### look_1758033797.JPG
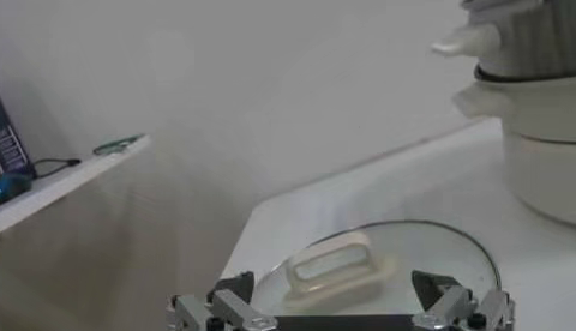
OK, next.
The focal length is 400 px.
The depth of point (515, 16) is 11.9 inches.
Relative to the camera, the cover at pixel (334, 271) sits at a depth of 14.8 inches.
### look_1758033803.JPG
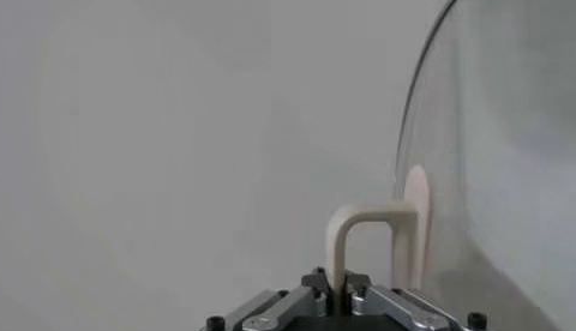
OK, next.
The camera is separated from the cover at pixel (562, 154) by 13.0 inches.
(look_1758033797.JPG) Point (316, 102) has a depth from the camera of 28.7 inches.
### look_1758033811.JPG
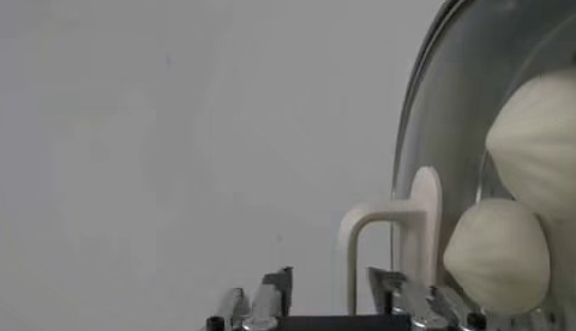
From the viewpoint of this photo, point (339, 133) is 19.9 inches away.
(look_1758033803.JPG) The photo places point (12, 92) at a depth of 26.2 inches.
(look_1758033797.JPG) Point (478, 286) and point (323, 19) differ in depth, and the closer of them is point (478, 286).
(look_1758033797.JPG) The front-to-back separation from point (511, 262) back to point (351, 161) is 16.3 inches.
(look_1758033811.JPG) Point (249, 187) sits 20.3 inches from the camera.
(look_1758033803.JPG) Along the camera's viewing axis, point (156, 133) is 25.7 inches out.
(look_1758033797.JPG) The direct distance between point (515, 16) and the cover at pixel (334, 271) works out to 10.5 inches.
